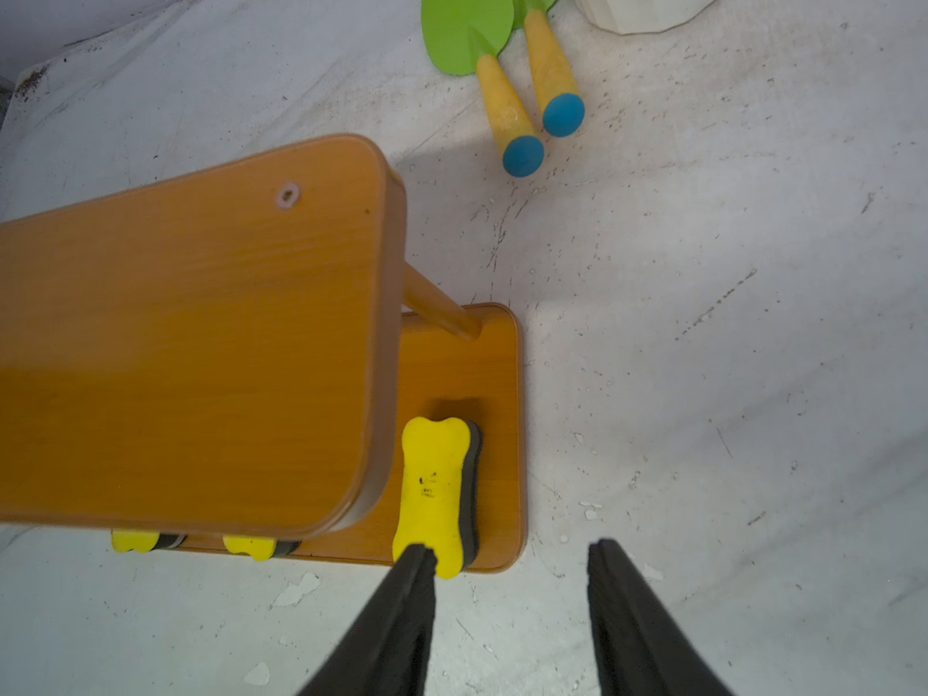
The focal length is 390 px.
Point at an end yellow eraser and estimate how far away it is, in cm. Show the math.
Pixel: (437, 488)
Edge pixels: (401, 494), (477, 500)
Span in the image = √((477 − 401)² + (500 − 494)²) = 76 px
Real span ≈ 3.9 cm
Distance from the camera = focal length × real span ÷ span in the image = 390 × 3.9 ÷ 76 = 20.0 cm
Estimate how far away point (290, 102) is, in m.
0.343
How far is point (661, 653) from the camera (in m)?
0.061
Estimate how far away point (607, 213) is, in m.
0.239
